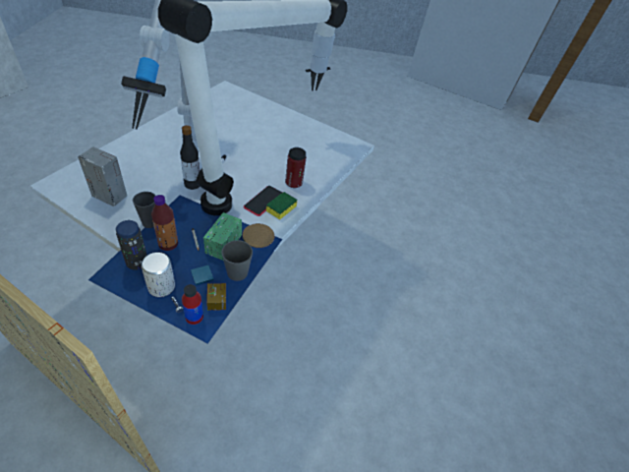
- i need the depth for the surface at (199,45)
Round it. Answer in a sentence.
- I'd say 0.9 m.
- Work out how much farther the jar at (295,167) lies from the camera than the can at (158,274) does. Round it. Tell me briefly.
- by 0.4 m
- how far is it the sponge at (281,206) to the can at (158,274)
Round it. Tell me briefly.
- About 0.5 m apart.
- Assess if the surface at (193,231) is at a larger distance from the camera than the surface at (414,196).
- no
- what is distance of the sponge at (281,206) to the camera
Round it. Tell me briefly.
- Around 1.4 m.
